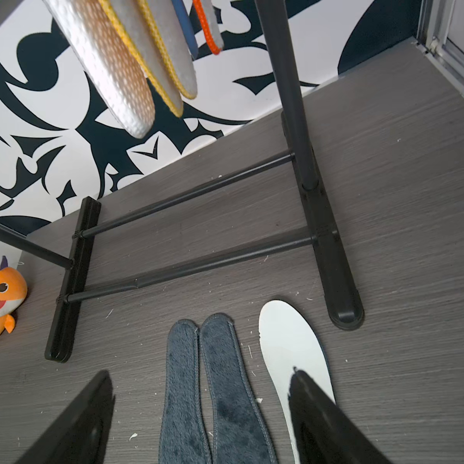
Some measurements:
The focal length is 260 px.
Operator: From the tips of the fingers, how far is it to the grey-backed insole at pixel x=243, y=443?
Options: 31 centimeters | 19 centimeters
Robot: 31 centimeters
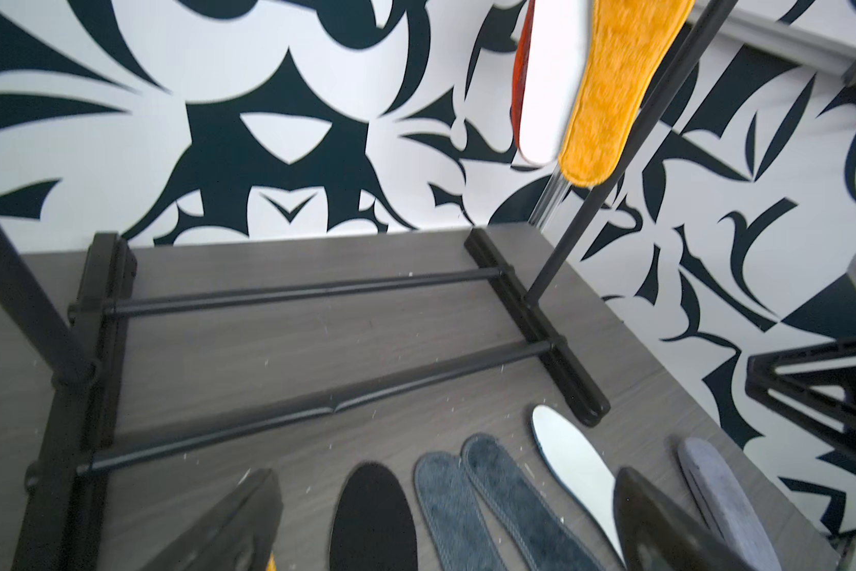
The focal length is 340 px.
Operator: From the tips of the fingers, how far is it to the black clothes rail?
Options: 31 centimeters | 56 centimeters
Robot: 31 centimeters
